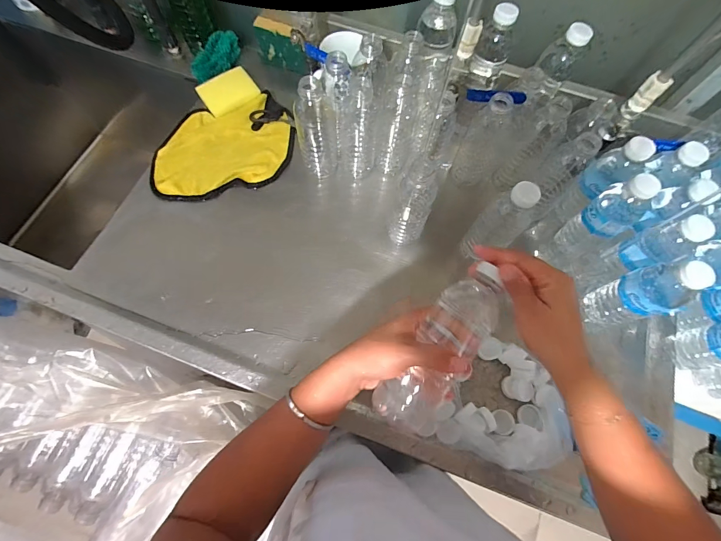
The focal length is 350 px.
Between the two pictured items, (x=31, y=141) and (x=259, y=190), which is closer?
(x=259, y=190)

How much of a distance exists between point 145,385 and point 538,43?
2.851 ft

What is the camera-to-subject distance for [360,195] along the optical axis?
26.26 inches

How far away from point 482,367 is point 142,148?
0.985m

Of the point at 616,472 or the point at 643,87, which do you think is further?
the point at 643,87

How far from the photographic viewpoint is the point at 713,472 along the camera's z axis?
1201 millimetres

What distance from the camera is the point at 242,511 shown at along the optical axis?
0.327 metres

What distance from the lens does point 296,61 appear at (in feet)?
2.242

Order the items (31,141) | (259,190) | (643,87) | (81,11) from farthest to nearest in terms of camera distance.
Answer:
(31,141)
(81,11)
(259,190)
(643,87)

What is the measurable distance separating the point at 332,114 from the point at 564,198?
390 millimetres

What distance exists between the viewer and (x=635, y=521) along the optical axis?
0.286 m

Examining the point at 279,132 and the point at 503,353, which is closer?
the point at 503,353

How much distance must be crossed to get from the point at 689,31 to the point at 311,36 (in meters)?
0.578

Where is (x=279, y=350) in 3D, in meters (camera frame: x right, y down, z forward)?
(-0.118, 0.116, 0.507)

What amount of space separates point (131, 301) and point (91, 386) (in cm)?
15.0

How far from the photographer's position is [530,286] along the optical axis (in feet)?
1.000

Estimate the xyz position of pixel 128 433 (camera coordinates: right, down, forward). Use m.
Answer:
(-0.380, 0.266, 0.570)

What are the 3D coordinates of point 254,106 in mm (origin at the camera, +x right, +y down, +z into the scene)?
(-199, -307, 652)

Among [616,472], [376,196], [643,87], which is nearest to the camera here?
[616,472]

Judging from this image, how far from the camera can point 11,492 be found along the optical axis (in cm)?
53.1

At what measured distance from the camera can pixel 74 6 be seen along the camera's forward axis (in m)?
0.807

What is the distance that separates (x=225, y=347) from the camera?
0.504 meters

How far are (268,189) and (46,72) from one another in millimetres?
821
